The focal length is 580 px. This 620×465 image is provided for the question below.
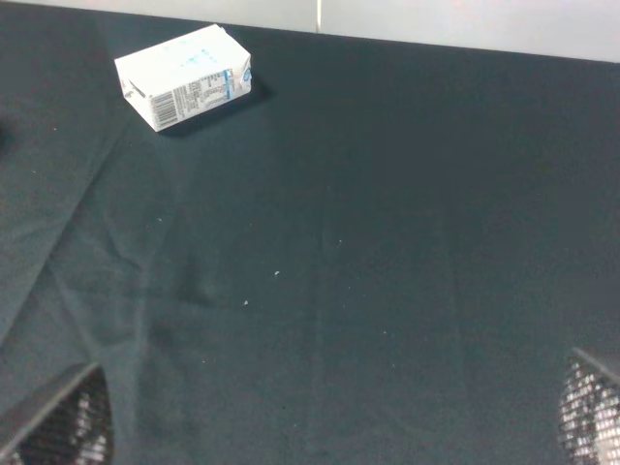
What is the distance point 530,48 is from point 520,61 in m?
0.024

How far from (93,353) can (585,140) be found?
16.61 inches

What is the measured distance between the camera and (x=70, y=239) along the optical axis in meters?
0.423

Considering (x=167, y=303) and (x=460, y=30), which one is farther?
(x=460, y=30)

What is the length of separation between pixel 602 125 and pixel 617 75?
3.41 inches

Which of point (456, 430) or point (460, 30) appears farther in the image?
point (460, 30)

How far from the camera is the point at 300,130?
1.664 ft

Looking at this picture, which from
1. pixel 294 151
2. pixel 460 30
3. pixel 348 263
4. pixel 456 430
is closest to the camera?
pixel 456 430

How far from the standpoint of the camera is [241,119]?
1.690 ft

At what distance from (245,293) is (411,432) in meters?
0.139

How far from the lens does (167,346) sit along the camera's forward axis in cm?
36.9

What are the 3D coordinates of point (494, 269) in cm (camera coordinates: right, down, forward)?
(13.1, 2.3, 41.1)

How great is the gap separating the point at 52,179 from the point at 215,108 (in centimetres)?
15.0

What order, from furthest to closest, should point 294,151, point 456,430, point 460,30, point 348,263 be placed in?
point 460,30, point 294,151, point 348,263, point 456,430

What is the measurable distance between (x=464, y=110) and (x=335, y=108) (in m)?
0.116

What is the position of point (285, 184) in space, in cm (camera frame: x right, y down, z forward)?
(-1.7, -4.1, 46.4)

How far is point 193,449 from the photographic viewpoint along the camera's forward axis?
327 mm

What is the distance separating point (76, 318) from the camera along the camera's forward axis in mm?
381

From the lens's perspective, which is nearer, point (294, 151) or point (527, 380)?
point (527, 380)

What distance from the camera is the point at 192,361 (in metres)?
0.362

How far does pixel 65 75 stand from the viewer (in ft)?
1.816

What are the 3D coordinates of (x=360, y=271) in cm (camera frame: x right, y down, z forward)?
(3.8, 2.5, 40.8)

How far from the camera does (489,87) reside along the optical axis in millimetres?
549
